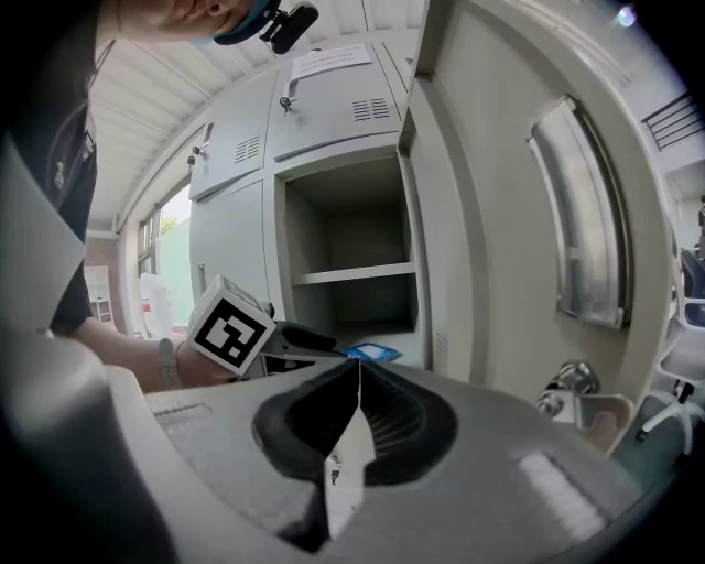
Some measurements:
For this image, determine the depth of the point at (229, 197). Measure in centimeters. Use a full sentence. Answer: From the lens, the point at (229, 197) is about 31.4 centimetres away.
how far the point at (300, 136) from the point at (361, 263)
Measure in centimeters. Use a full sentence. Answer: Measured point to point, the point at (300, 136) and the point at (361, 263) are 50.3 centimetres apart.
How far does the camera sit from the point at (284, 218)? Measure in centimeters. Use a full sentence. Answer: In this image, the depth of the point at (284, 218) is roughly 31.9 centimetres.
